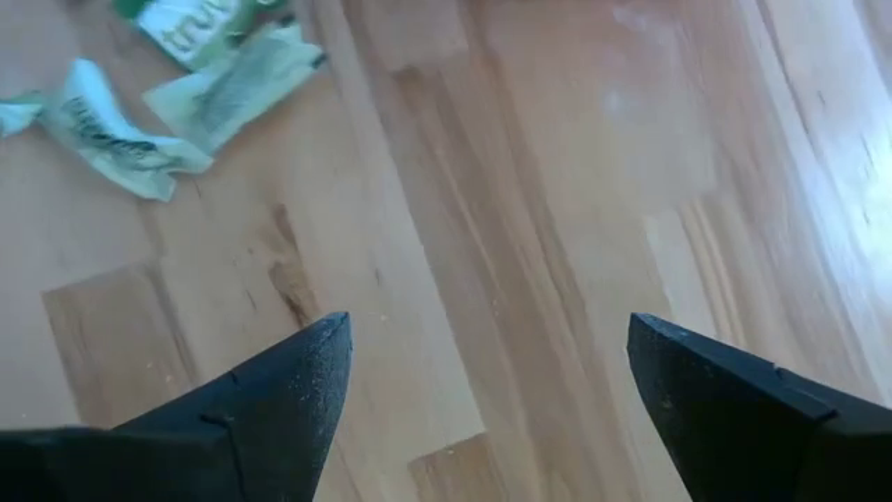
How far to the left or right of where the gripper is pointing is the green packet at [205, 103]? Spell it out. ten centimetres to the left
Find the distance between the green packet at [205, 103] and the camera. Spell it out. seventeen centimetres
